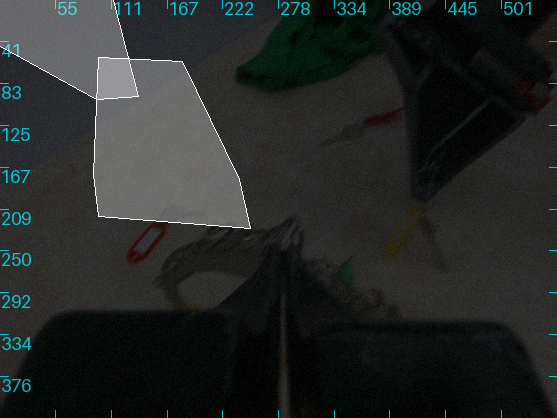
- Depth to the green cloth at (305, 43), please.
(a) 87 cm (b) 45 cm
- (b)
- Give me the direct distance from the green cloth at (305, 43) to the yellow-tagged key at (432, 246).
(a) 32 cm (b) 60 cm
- (a)
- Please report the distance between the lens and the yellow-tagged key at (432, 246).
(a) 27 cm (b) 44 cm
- (a)
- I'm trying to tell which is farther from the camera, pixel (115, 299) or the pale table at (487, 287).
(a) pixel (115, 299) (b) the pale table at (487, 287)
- (a)
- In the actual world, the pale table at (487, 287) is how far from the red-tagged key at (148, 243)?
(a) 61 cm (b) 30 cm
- (b)
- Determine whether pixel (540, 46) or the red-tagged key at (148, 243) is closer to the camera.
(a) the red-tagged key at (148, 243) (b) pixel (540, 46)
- (a)
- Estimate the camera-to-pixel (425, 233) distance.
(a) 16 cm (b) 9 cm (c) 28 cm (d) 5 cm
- (c)
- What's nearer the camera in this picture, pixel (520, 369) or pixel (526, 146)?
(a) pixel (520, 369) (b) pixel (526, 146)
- (a)
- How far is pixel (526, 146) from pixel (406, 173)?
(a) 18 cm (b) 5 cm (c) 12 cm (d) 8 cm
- (c)
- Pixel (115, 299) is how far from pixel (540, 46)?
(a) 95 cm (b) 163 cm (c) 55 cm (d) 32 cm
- (c)
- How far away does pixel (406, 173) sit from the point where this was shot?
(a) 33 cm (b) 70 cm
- (a)
